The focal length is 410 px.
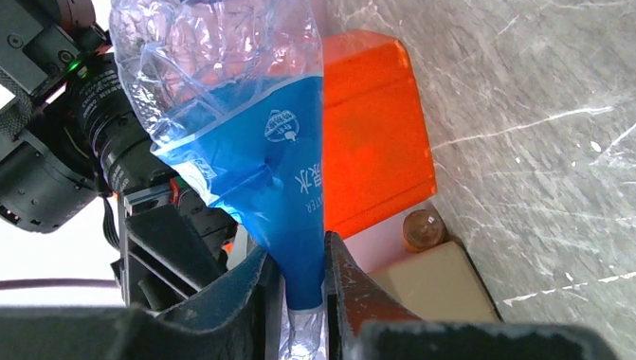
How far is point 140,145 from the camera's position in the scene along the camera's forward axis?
22.0 centimetres

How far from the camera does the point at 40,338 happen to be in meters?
0.03

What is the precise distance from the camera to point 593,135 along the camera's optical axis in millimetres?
264

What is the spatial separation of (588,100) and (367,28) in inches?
16.16

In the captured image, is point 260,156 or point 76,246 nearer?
point 260,156

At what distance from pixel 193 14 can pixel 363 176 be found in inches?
17.58

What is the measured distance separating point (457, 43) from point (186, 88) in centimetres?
33.7

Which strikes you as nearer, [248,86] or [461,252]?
[248,86]

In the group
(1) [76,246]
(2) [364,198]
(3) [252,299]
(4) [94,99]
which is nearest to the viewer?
(3) [252,299]

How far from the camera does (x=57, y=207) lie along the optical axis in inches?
9.99

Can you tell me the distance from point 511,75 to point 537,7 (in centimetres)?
6.4

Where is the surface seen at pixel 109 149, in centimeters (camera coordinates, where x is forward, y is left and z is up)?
(22.4, 11.4, 1.7)

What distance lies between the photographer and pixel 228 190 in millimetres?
115

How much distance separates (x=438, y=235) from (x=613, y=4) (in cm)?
43.6

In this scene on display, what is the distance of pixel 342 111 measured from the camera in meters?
0.50

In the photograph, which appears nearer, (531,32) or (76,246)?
(531,32)

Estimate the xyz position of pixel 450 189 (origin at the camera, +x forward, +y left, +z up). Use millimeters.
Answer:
(542, -177, -12)

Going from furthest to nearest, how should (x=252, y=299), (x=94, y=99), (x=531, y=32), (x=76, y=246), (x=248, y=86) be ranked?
1. (x=76, y=246)
2. (x=531, y=32)
3. (x=94, y=99)
4. (x=248, y=86)
5. (x=252, y=299)

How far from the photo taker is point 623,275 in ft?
0.94

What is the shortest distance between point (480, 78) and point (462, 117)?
0.07m

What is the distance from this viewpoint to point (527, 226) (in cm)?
38.8

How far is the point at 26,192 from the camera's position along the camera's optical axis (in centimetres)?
24.4

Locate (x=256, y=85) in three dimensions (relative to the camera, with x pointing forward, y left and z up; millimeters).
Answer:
(111, 17, 25)
